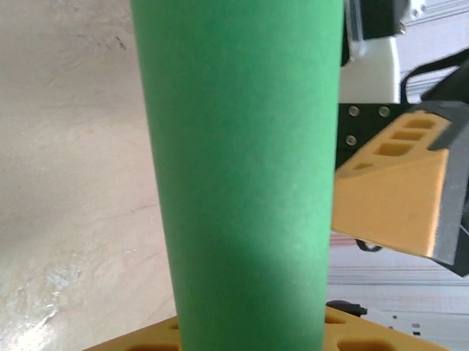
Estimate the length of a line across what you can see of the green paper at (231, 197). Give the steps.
Real size ≈ 2.5 cm
Edge pixels: (160, 197), (331, 197)
Apparent size = 331 - 160 = 171 px
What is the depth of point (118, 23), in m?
0.28
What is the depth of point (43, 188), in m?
0.21
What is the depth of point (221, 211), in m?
0.04
